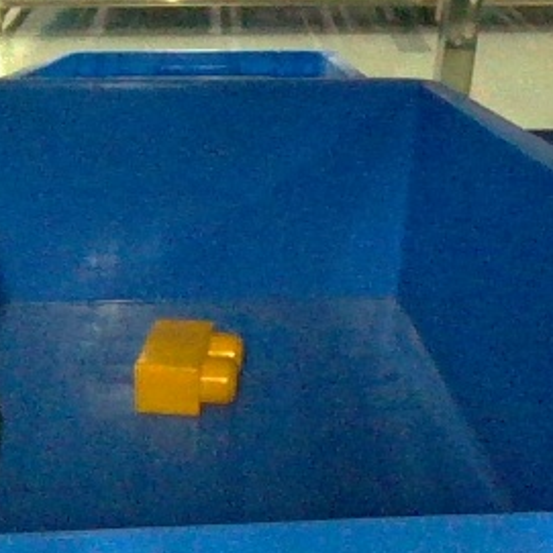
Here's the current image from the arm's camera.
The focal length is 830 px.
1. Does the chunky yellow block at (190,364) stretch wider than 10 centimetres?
No.
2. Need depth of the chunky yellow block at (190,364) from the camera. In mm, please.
Roughly 482 millimetres.
